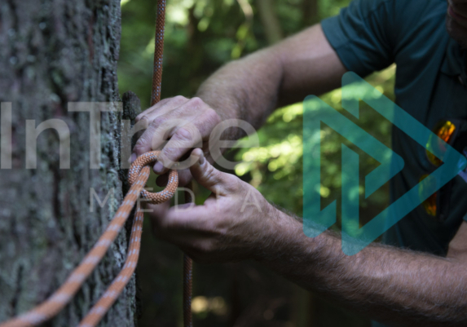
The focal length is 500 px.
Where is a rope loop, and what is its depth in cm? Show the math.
Location: (151, 195)
Endpoints: (137, 158), (169, 199)
Size in the image = sqrt((169 - 137)^2 + (199 - 158)^2) = 52 px
True size ≈ 6.0 cm
Distance = focal length * true size / size in the image = 500 * 6.0 / 52 = 57.7 cm
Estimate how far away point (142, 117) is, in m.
0.642
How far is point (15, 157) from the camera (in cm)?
43.5
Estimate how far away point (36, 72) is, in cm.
44.0
